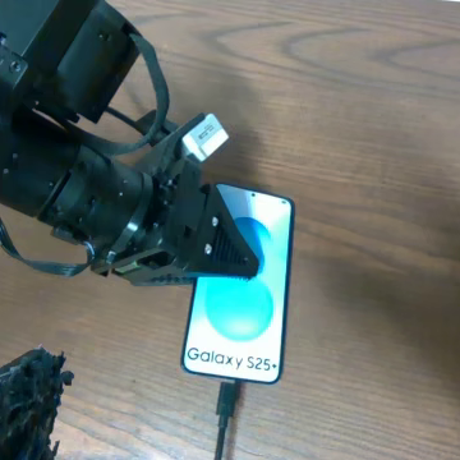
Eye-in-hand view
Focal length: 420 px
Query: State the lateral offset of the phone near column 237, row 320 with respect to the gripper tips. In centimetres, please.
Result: 1.5 cm to the left.
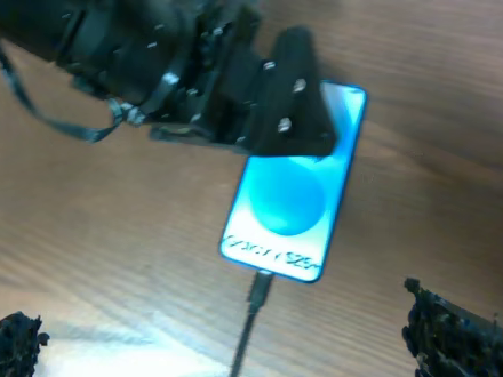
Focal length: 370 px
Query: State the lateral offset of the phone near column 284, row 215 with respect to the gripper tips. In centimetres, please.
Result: 5.2 cm to the right.
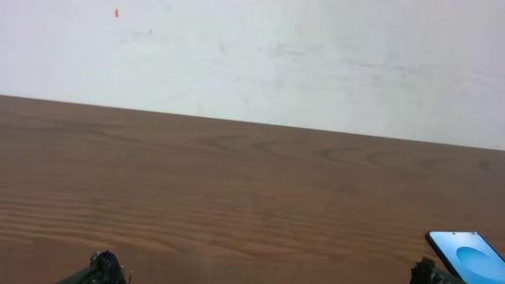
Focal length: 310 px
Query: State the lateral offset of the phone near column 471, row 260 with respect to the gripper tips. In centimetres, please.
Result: 22.9 cm to the right.
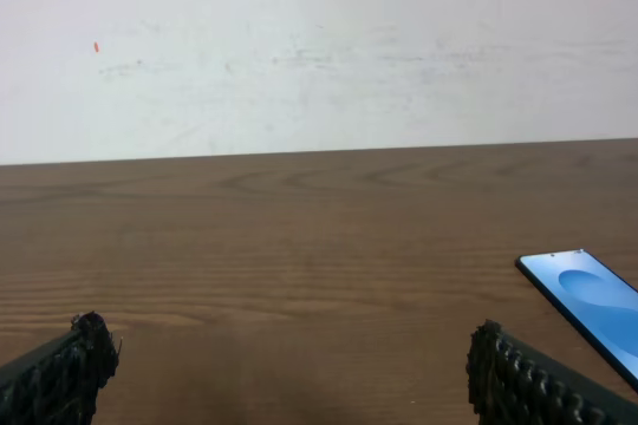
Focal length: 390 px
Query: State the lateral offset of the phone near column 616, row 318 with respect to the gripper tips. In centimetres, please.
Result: 25.6 cm to the right.
